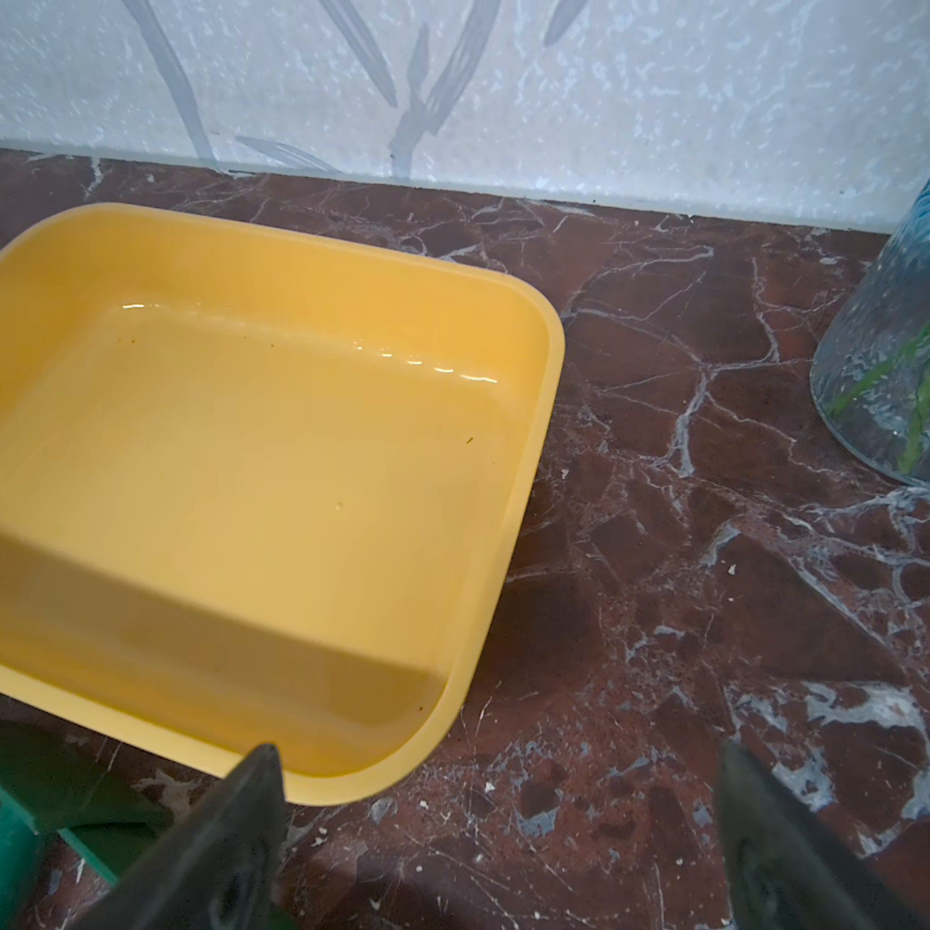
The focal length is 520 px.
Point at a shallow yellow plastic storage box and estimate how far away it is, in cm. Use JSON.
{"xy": [163, 492], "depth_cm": 31.4}
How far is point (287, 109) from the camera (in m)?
0.467
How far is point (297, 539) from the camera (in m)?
0.296
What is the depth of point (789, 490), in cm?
30.1
